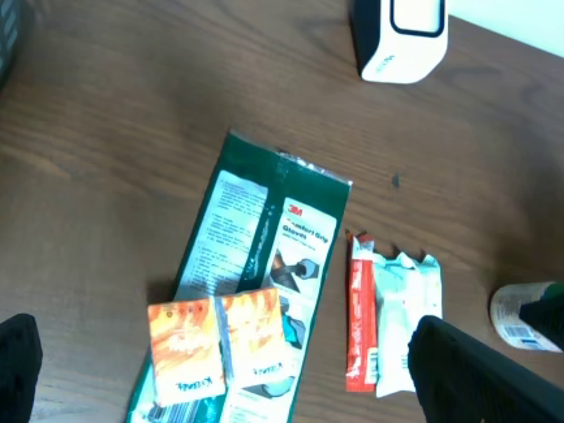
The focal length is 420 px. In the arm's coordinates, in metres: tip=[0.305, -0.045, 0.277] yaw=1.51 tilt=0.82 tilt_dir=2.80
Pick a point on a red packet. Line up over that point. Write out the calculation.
Red packet: at (362, 357)
Where the gripper would land: (123, 331)
Error right in the image ≈ 0.220 m
Error up in the image ≈ -0.021 m
Image right, in the arm's axes = (cos(yaw), sin(yaw)) = (cos(1.51), sin(1.51)) = (0.061, 0.998)
Image up, in the arm's axes = (-sin(yaw), cos(yaw)) = (-0.998, 0.061)
Move = error right × image right + error up × image up = 0.220 × (0.061, 0.998) + (-0.021) × (-0.998, 0.061) = (0.034, 0.218) m
New position = tip + move = (0.305, -0.045) + (0.034, 0.218) = (0.339, 0.173) m
Distance to move = √(0.034² + 0.218²) = 0.221 m
Lined up already (within 0.02 m)? 0.221 ≥ 0.02, so no
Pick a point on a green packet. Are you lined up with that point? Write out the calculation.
Green packet: at (266, 228)
Where the gripper would land: (123, 331)
Error right in the image ≈ 0.125 m
Error up in the image ≈ 0.096 m
Image right, in the arm's axes = (cos(yaw), sin(yaw)) = (cos(1.51), sin(1.51)) = (0.061, 0.998)
Image up, in the arm's axes = (-sin(yaw), cos(yaw)) = (-0.998, 0.061)
Move = error right × image right + error up × image up = 0.125 × (0.061, 0.998) + 0.096 × (-0.998, 0.061) = (-0.088, 0.131) m
New position = tip + move = (0.305, -0.045) + (-0.088, 0.131) = (0.217, 0.086) m
Distance to move = √((-0.088)² + 0.131²) = 0.158 m
Lined up (within 0.02 m)? 0.158 ≥ 0.02, so no
